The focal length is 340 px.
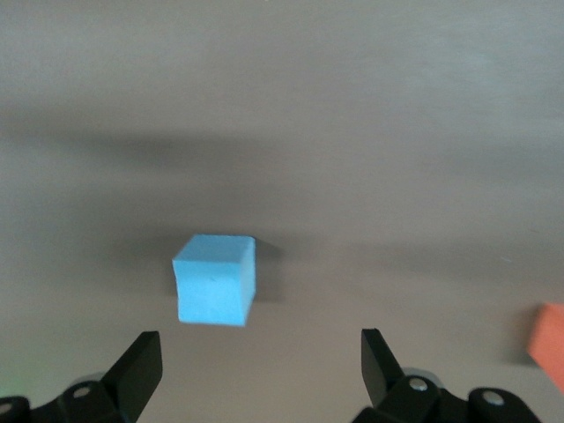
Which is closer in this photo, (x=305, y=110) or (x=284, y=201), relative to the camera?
(x=305, y=110)

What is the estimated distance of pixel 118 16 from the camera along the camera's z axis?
27.9 cm

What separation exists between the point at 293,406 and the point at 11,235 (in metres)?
0.357

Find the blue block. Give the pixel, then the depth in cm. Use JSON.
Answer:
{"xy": [214, 280], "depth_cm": 26.5}

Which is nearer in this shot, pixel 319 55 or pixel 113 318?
pixel 319 55

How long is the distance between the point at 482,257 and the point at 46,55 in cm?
42.8

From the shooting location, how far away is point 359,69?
0.274m

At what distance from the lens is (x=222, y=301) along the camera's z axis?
0.268 meters

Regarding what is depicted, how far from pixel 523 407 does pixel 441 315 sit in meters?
0.261

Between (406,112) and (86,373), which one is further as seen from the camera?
(86,373)

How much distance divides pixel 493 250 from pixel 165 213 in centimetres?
30.8

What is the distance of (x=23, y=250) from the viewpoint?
1.162 feet

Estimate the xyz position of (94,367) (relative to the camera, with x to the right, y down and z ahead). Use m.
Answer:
(-0.223, 0.183, 0.398)

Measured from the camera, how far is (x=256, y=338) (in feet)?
1.200

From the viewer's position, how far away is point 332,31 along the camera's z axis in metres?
0.268

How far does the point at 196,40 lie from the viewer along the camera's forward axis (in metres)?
0.279

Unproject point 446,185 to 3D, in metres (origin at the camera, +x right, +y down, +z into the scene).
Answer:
(0.141, -0.024, 0.296)

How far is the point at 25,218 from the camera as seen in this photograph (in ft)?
1.124
